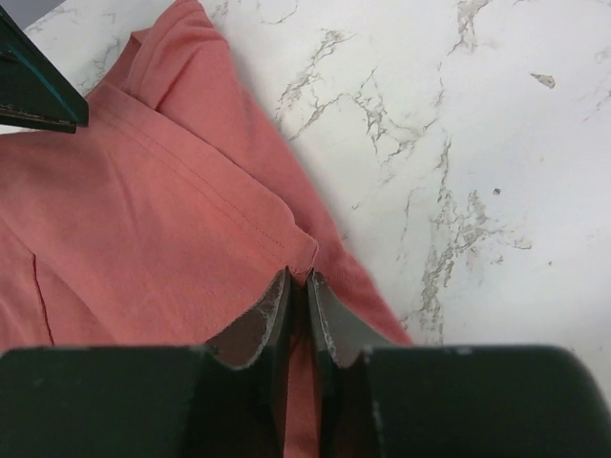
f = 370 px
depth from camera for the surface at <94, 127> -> 21.5 centimetres, roughly.
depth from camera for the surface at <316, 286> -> 12.7 centimetres, roughly.
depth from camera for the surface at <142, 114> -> 20.8 centimetres, roughly.
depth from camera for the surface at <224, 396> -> 4.6 centimetres, roughly.
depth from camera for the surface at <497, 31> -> 18.9 centimetres, roughly.
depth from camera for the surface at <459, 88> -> 18.4 centimetres, roughly.
